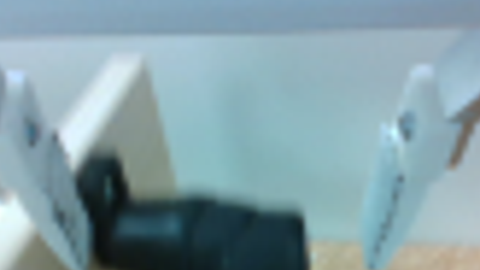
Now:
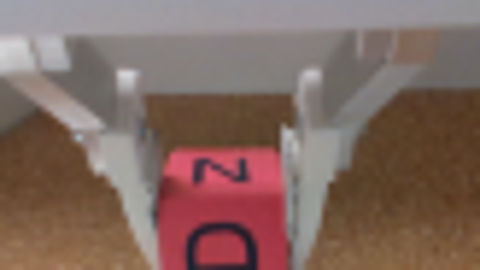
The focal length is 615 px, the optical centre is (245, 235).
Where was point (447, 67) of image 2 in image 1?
out of view
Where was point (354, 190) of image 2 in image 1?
out of view
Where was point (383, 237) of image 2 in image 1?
out of view
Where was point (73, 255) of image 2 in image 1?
out of view
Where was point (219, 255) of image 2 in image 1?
out of view
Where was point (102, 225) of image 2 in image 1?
out of view
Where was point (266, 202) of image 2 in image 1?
out of view
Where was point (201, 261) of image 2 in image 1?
out of view
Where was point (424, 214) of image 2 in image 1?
out of view
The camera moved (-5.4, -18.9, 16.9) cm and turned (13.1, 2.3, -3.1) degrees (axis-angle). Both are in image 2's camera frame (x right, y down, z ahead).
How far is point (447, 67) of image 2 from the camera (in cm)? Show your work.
Same point in image 1: out of view, so can't triangulate
Estimated depth ~ 43.3 cm
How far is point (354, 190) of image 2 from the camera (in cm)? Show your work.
Same point in image 1: out of view, so can't triangulate
Estimated depth ~ 29.9 cm
